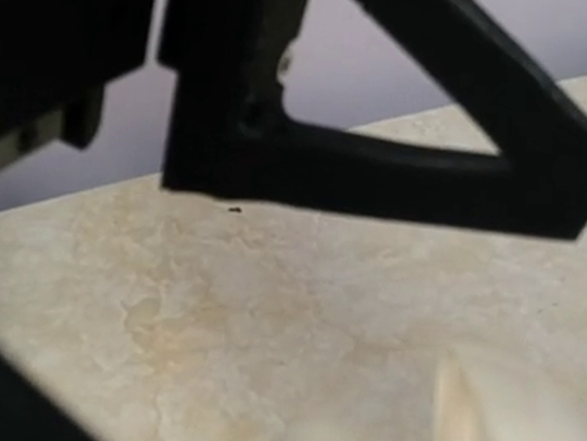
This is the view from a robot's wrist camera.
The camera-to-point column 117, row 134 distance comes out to 764 mm.
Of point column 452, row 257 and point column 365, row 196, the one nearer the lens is point column 365, row 196.
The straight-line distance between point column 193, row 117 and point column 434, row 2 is 50 mm.
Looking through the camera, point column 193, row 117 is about 148 mm away.
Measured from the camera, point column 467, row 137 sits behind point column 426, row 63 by 622 mm.
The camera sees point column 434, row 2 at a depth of 119 mm.
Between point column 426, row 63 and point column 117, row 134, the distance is 668 mm.
